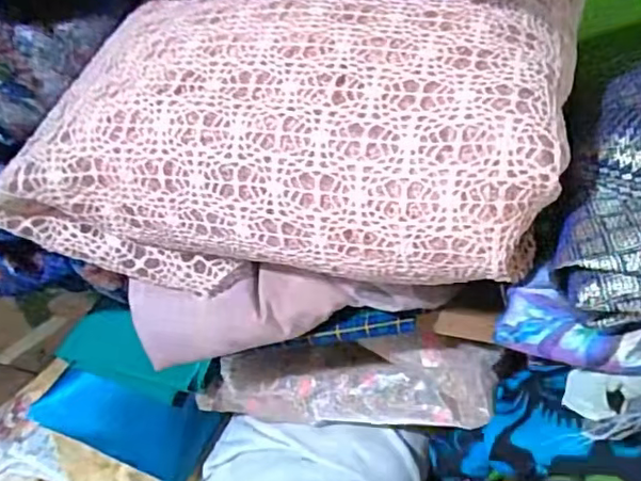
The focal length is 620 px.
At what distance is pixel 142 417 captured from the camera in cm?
52.6

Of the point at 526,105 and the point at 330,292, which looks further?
the point at 330,292

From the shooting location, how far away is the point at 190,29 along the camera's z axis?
1.159 ft

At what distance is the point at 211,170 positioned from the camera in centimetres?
31.6

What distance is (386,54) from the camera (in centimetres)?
30.2

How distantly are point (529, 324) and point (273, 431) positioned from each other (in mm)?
270

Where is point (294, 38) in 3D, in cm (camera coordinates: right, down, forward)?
(-1.3, -10.4, 32.2)

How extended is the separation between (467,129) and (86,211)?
22.0 cm

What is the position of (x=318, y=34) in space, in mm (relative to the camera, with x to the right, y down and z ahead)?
(0, -106, 320)

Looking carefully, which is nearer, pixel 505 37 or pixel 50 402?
pixel 505 37

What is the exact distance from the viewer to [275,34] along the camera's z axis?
32.8 centimetres

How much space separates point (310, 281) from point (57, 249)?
0.154 m

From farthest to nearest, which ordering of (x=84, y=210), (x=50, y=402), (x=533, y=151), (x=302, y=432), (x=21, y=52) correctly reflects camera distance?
1. (x=50, y=402)
2. (x=302, y=432)
3. (x=21, y=52)
4. (x=84, y=210)
5. (x=533, y=151)

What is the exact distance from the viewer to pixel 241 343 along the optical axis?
391 millimetres

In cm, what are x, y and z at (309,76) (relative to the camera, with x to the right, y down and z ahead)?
(-0.5, -8.1, 30.8)

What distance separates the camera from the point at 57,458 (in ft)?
1.901

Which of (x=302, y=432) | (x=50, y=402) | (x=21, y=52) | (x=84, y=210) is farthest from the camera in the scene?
(x=50, y=402)

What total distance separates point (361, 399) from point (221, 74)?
24.6cm

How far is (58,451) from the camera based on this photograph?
0.584 metres

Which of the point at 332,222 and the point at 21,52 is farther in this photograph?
the point at 21,52

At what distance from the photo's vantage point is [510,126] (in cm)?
26.6

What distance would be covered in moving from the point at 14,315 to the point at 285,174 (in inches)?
28.17

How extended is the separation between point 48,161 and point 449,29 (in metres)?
0.225
